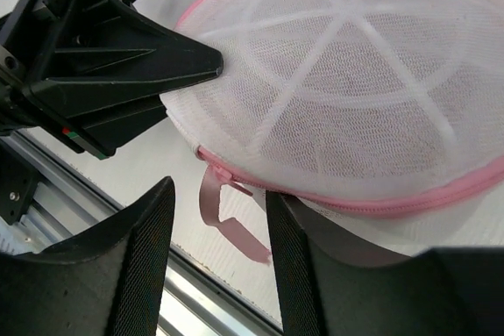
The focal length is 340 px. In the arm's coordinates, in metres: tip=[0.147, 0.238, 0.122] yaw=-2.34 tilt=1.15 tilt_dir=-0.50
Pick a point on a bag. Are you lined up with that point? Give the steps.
Bag: at (354, 85)
Going straight down, the gripper lands at: (218, 187)
Error right in the image ~ 0.058 m
Error up in the image ~ 0.037 m
Image right, in the arm's axes = (cos(yaw), sin(yaw)) = (cos(-2.34), sin(-2.34)) = (-0.696, -0.718)
Image up, in the arm's axes = (-sin(yaw), cos(yaw)) = (0.718, -0.696)
Move = error right * image right + error up * image up = 0.058 * (-0.696, -0.718) + 0.037 * (0.718, -0.696) = (-0.014, -0.067) m
Goal = tip + move = (0.147, 0.238) + (-0.014, -0.067) = (0.133, 0.171) m
Distance to move = sqrt((-0.014)**2 + (-0.067)**2) = 0.068 m
Lined up (within 0.02 m)? 0.068 >= 0.02, so no
